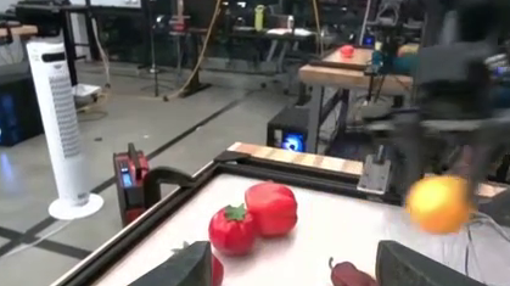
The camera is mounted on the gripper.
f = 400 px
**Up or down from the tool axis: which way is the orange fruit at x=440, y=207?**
Down

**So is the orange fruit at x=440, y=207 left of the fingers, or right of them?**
Right

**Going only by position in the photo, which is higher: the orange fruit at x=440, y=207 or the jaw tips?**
The orange fruit at x=440, y=207

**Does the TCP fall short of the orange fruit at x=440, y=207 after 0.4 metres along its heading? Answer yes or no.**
No

